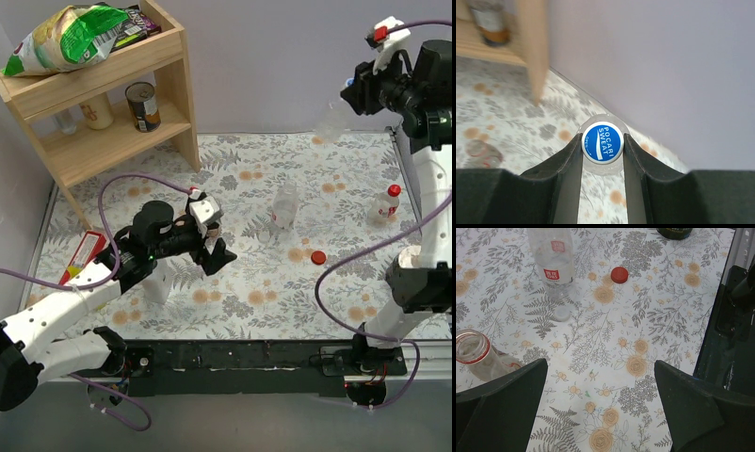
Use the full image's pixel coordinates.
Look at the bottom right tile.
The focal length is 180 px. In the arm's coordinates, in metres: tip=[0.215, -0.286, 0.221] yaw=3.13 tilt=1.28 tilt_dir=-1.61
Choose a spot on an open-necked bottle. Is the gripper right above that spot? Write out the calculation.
Open-necked bottle: pixel (475, 354)
Going straight down, the gripper lands at: (593, 394)
Error right in the image: about -0.140 m
Error up in the image: about 0.024 m
Image right, in the arm's axes = (cos(yaw), sin(yaw)) = (cos(3.13), sin(3.13)) = (-1.000, 0.012)
Image up, in the arm's axes = (-sin(yaw), cos(yaw)) = (-0.012, -1.000)
Move = error right * image right + error up * image up = -0.140 * (-1.000, 0.012) + 0.024 * (-0.012, -1.000) = (0.140, -0.026) m
Goal = tip + move = (0.215, -0.286) + (0.140, -0.026) = (0.355, -0.312) m
Length of the move = sqrt(0.140^2 + (-0.026)^2) = 0.142 m
Lined up (within 0.02 m)? 0.142 >= 0.02, so no
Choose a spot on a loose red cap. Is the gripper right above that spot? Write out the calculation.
Loose red cap: pixel (619, 274)
Going straight down, the gripper lands at: (593, 394)
Error right in the image: about 0.054 m
Error up in the image: about 0.261 m
Image right, in the arm's axes = (cos(yaw), sin(yaw)) = (cos(3.13), sin(3.13)) = (-1.000, 0.012)
Image up, in the arm's axes = (-sin(yaw), cos(yaw)) = (-0.012, -1.000)
Move = error right * image right + error up * image up = 0.054 * (-1.000, 0.012) + 0.261 * (-0.012, -1.000) = (-0.057, -0.260) m
Goal = tip + move = (0.215, -0.286) + (-0.057, -0.260) = (0.158, -0.546) m
Length of the move = sqrt((-0.057)^2 + (-0.260)^2) = 0.266 m
Lined up (within 0.02 m)? 0.266 >= 0.02, so no
